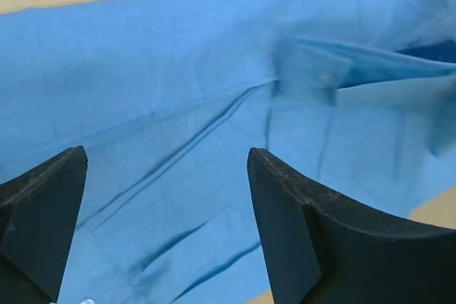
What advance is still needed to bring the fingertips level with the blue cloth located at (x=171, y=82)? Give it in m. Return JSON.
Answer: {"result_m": 0.099}
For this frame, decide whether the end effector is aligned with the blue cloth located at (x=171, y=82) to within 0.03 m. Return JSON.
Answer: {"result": false}
